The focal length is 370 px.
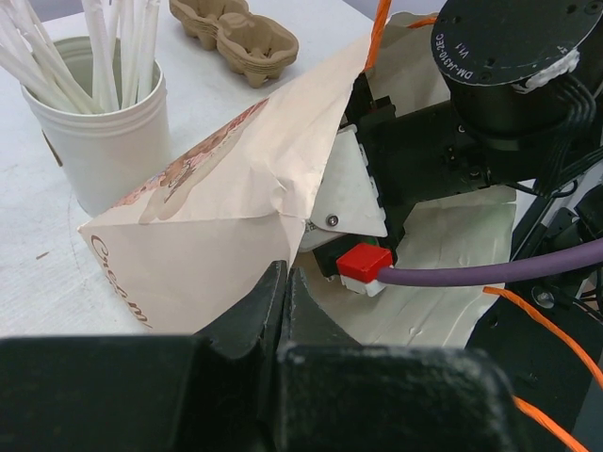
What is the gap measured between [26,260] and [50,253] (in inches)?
0.81

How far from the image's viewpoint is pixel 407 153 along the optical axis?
20.9 cm

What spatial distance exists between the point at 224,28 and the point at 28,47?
311 mm

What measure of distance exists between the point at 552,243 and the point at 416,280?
17.16 inches

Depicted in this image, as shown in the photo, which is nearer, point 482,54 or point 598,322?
point 482,54

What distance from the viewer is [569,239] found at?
18.26 inches

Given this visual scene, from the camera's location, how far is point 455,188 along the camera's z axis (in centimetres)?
20.8

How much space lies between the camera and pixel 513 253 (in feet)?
1.61

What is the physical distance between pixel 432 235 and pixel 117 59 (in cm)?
31.1

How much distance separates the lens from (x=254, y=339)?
7.6cm

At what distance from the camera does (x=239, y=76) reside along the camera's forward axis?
1.850 ft

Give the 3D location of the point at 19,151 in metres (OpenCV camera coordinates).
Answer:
(-0.321, -0.091, 0.420)

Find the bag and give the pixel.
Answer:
(218, 206)

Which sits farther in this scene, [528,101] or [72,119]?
[72,119]

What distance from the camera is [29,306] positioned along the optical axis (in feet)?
1.10

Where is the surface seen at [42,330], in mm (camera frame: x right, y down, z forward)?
(-230, 90, 328)

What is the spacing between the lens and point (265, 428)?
69 mm

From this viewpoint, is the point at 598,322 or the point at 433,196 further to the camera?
the point at 598,322
